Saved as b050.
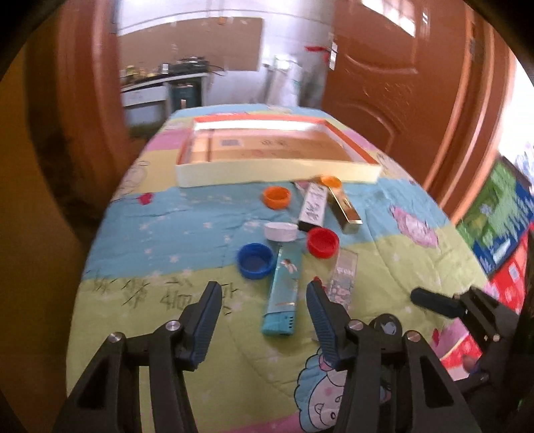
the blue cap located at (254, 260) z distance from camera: 172 mm
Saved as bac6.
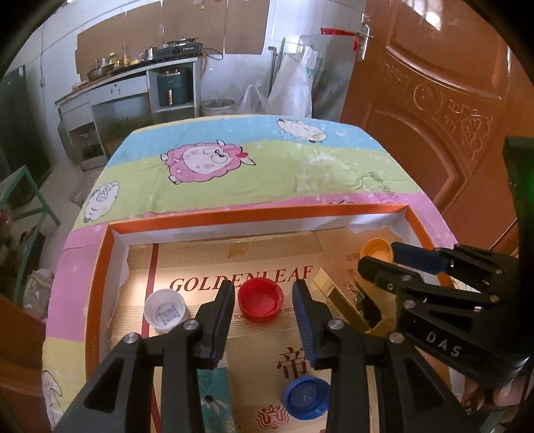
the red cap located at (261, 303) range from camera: 136 mm
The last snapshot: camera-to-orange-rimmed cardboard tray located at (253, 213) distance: 160 mm
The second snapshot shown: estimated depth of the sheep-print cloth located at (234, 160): 260 mm
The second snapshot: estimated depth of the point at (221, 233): 169 mm
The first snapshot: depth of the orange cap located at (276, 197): 233 mm
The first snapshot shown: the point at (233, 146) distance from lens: 319 mm
